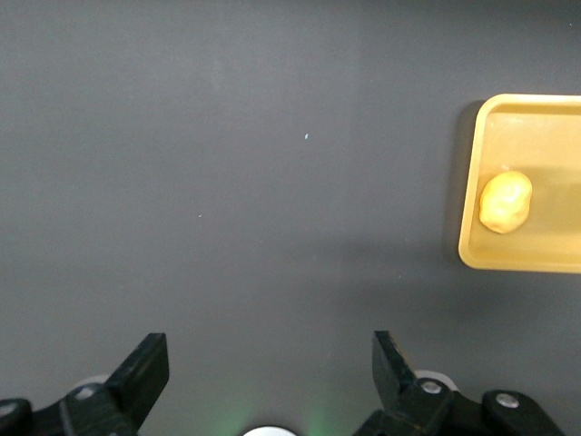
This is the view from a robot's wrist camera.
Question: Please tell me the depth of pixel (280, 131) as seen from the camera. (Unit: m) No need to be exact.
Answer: Around 0.55 m

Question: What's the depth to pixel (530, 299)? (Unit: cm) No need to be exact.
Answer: Around 59 cm

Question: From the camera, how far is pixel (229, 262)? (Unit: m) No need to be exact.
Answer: Around 0.60 m

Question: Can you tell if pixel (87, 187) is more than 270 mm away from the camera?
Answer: Yes

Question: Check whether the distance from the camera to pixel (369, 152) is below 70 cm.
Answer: Yes

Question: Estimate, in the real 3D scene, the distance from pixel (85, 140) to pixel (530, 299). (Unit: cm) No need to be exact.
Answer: Around 78 cm

